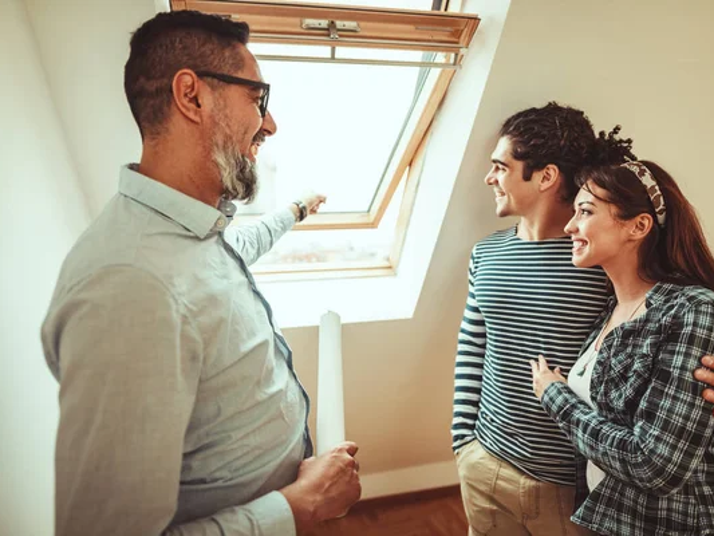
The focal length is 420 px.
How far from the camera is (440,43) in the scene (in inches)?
48.8

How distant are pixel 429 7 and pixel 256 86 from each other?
2.51 feet

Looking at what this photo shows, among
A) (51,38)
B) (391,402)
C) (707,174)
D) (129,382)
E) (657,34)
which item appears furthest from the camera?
(391,402)

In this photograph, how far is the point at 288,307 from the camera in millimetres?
1783

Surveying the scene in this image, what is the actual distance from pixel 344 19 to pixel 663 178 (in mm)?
912

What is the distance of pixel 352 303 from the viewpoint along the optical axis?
1841 millimetres

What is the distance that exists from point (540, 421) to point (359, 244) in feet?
3.70

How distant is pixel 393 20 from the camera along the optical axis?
115 cm

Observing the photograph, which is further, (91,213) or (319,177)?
(319,177)

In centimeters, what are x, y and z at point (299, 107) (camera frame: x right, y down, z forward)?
(-22, -61, 159)

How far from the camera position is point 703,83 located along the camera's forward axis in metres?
1.37

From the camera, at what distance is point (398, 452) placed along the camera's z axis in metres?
2.28

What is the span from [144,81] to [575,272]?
120cm

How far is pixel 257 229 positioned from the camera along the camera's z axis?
1.36 metres

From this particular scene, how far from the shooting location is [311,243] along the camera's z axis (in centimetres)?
201

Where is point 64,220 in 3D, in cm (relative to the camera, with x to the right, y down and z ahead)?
(-84, -14, 119)

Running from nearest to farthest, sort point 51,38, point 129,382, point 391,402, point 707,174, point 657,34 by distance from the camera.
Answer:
point 129,382 → point 51,38 → point 657,34 → point 707,174 → point 391,402

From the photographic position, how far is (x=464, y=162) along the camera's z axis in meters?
1.40

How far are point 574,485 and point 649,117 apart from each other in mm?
1204

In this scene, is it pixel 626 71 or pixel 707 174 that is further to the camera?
pixel 707 174

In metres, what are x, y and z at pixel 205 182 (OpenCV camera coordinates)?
(-0.30, -0.17, 0.83)

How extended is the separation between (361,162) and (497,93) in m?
0.70

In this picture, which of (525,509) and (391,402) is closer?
(525,509)
